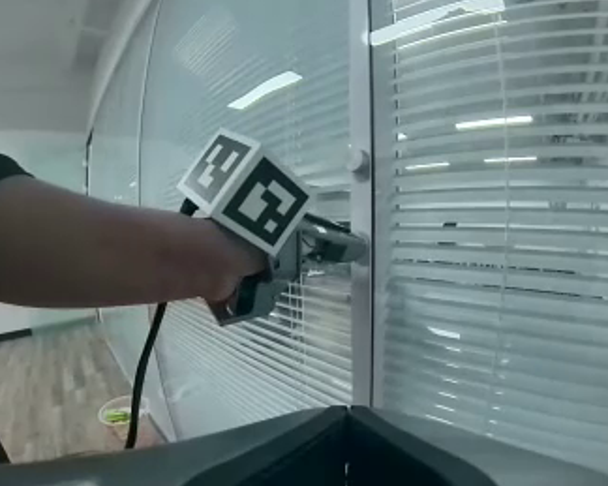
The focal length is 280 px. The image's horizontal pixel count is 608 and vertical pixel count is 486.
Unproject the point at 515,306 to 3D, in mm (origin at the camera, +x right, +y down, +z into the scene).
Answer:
(219, 63, 240)

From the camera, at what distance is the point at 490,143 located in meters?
0.256

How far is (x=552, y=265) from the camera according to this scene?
0.704 ft

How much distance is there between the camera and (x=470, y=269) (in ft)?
0.906

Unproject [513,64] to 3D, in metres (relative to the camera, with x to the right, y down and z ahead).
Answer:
(0.209, -0.199, 0.229)

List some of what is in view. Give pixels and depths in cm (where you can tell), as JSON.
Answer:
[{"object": "black cable", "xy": [145, 351]}, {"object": "post", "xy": [364, 89], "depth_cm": 34.2}]

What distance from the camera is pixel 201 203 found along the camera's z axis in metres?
0.204

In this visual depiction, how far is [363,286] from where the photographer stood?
1.166 feet

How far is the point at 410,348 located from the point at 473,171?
0.226 metres

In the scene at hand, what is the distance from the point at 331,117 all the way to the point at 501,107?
0.221m

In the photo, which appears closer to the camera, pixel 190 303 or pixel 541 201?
pixel 541 201

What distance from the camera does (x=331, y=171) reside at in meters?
0.390

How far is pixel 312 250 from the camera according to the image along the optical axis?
273mm

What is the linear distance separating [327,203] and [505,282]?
0.817ft

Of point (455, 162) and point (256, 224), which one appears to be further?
point (455, 162)

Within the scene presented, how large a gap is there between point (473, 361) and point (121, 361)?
1974 mm

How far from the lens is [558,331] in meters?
0.206

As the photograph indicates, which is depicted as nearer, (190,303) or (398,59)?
(398,59)
